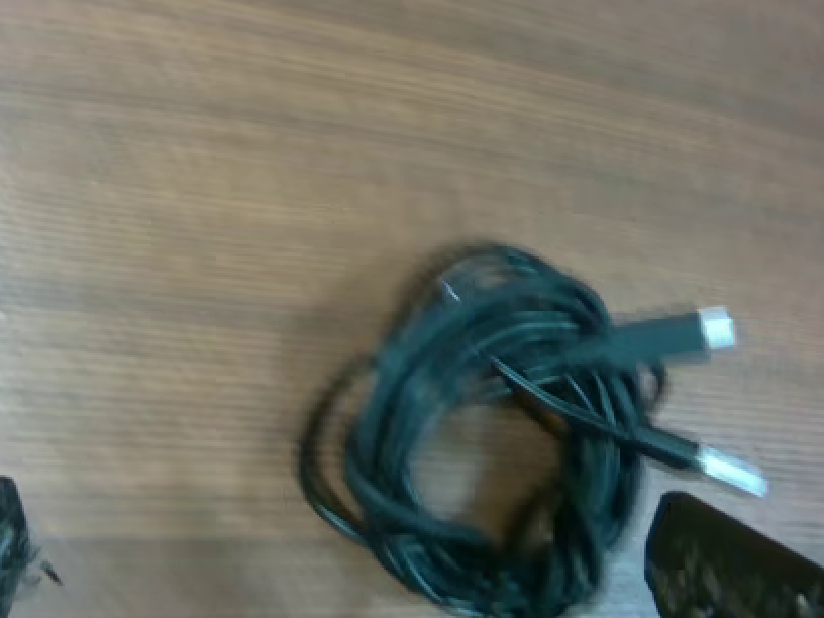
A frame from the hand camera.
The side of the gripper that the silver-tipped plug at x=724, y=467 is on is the right.
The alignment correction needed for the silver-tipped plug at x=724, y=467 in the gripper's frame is 8.6 centimetres to the right and 2.9 centimetres down.
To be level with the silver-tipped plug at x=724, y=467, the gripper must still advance 4.3 centimetres.
